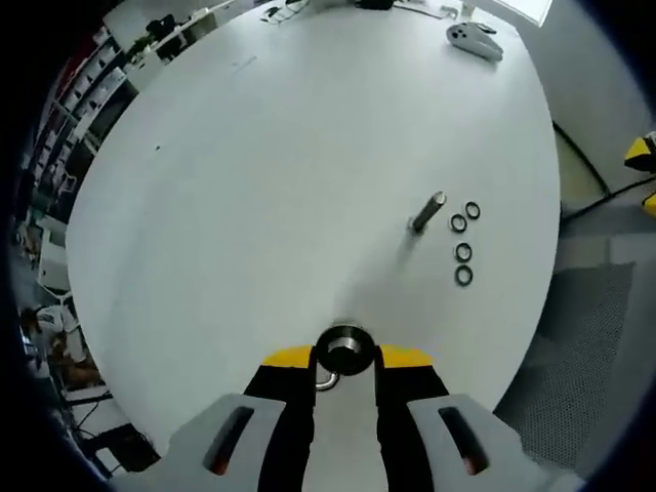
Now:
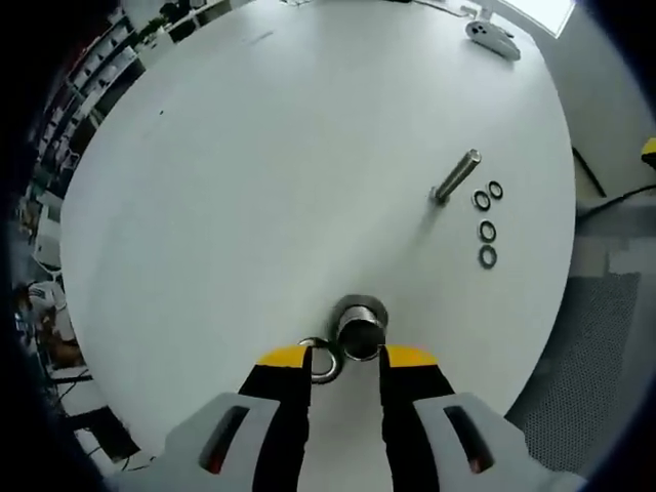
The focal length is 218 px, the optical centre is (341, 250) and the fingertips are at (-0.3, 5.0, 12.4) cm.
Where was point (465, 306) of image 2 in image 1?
[444, 322]
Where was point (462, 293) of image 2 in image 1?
[440, 311]
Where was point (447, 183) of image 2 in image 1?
[420, 218]
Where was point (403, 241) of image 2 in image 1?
[384, 269]
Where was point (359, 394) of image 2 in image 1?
[356, 398]
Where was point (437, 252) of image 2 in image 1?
[415, 277]
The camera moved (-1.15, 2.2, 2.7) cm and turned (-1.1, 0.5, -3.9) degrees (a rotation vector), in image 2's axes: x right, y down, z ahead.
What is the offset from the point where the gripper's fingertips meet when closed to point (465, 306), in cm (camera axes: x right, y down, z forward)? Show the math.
Same point in image 1: (444, 322)
Lens distortion: too large to triangulate
Estimated depth ≈ 14.1 cm
Right of the camera ≈ 9.4 cm
Down from the camera ≈ 4.3 cm
From the fingertips = (right, down, depth) - fingertips = (9.4, 4.3, 14.1) - (-0.3, 5.0, 12.4) = (9.7, -0.7, 1.7) cm
Between the fingers? no
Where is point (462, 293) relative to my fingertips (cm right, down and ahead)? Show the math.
Same point in image 1: (440, 311)
Lens distortion: too large to triangulate
Estimated depth ≈ 14.3 cm
Right of the camera ≈ 9.1 cm
Down from the camera ≈ 3.3 cm
From the fingertips = (right, down, depth) - fingertips = (9.1, 3.3, 14.3) - (-0.3, 5.0, 12.4) = (9.4, -1.7, 1.9) cm
Between the fingers? no
